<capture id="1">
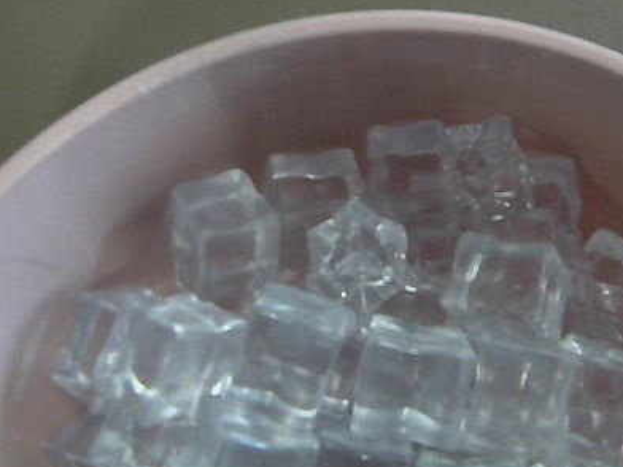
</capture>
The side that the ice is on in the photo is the right.
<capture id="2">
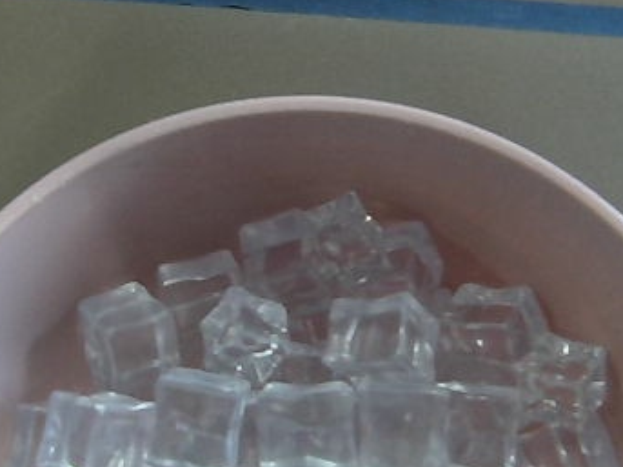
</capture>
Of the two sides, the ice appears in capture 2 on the left.
